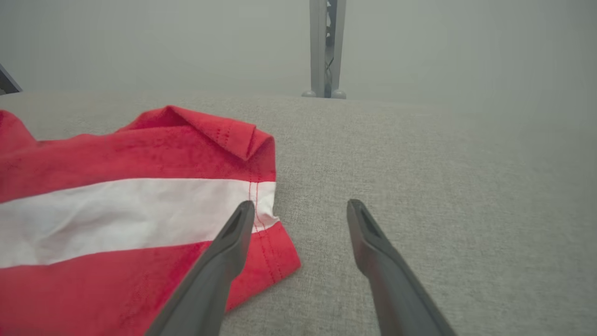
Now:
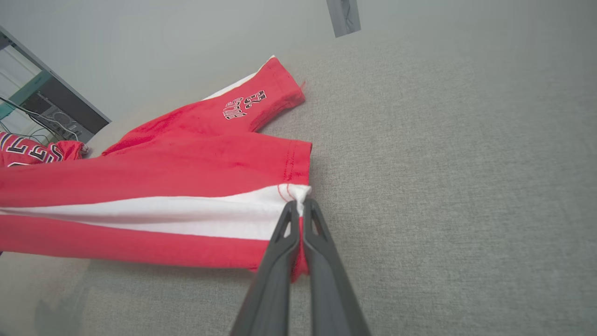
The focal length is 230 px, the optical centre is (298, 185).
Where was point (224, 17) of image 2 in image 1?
[208, 12]
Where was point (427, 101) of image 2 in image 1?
[436, 260]
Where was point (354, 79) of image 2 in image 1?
[337, 168]
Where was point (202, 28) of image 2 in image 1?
[178, 14]
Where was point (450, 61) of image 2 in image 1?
[469, 193]
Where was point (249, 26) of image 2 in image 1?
[235, 33]
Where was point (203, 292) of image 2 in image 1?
out of view
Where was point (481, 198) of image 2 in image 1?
out of view
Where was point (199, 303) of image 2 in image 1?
out of view
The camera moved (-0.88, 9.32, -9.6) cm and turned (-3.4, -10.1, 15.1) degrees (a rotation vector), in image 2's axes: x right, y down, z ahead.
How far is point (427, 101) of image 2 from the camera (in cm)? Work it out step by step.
In image 1: (436, 260)
Lens distortion: small
Without the rotation = (436, 260) rotated by (3.4, 10.1, -15.1) degrees = (511, 206)
Shift in y = 206 - 101 = 105 px
Pixels from centre = 206 - 185 = 21 px
Depth = (focal length × move down - pixels from centre × move ahead) / shift = (230 × 9.32 - 21 × (-9.6)) / 105 = (2143.6 - (-201.6)) / 105 = 2345.2 / 105 = 22.3 cm
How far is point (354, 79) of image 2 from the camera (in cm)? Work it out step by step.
In image 1: (337, 168)
Lens distortion: small
Without the rotation = (337, 168) rotated by (3.4, 10.1, -15.1) degrees = (372, 138)
Shift in y = 138 - 79 = 59 px
Pixels from centre = 138 - 185 = -47 px
Depth = (focal length × move down - pixels from centre × move ahead) / shift = (230 × 9.32 - (-47) × (-9.6)) / 59 = (2143.6 - 451.2) / 59 = 1692.4 / 59 = 28.7 cm
